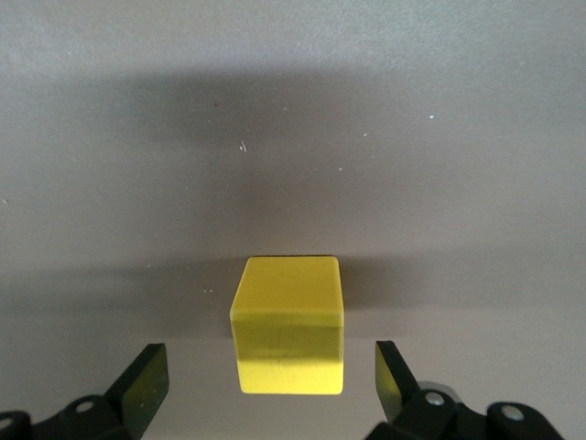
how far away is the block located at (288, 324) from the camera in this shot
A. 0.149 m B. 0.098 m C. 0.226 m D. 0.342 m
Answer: A. 0.149 m
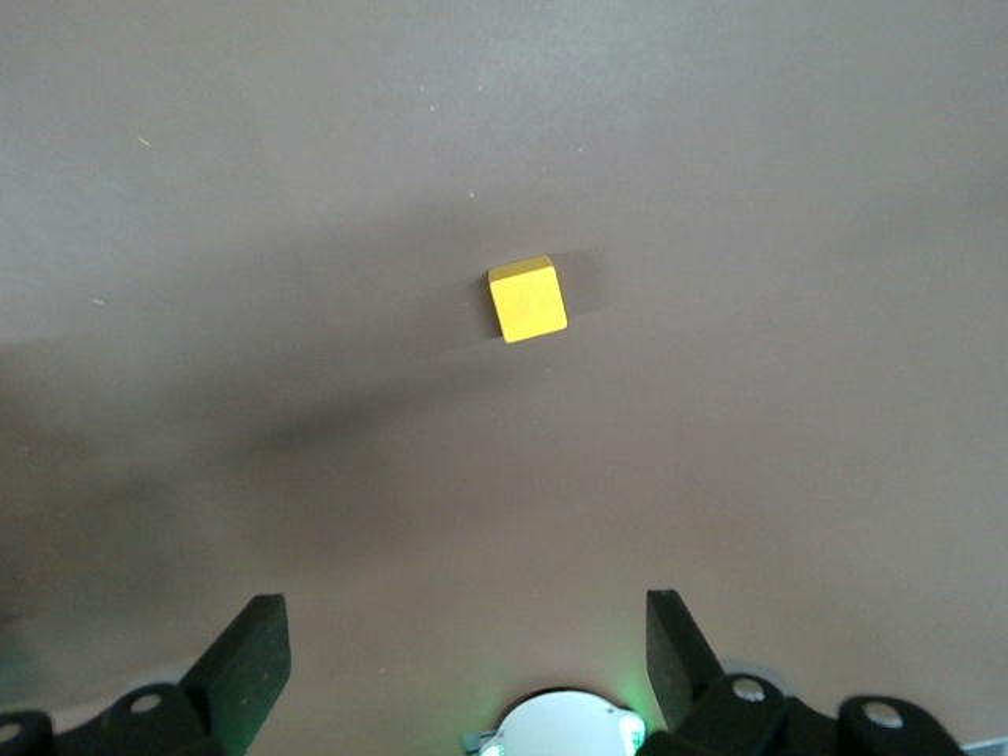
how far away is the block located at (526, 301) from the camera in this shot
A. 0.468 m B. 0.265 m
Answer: A. 0.468 m
